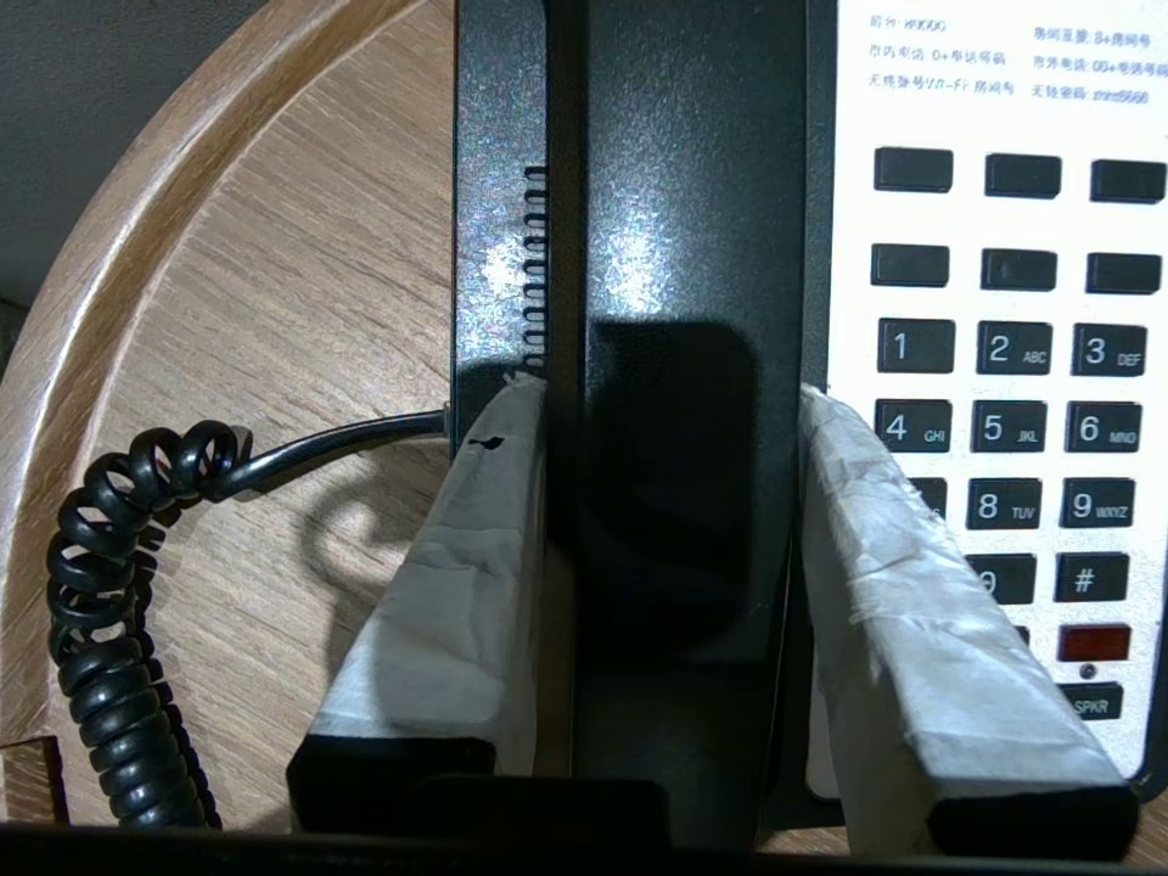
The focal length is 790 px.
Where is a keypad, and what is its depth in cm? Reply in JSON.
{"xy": [1012, 427], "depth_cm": 15.5}
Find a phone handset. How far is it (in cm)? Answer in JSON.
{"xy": [684, 242], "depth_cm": 9.8}
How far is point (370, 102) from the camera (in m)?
0.185
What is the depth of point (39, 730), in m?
0.171
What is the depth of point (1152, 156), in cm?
15.5
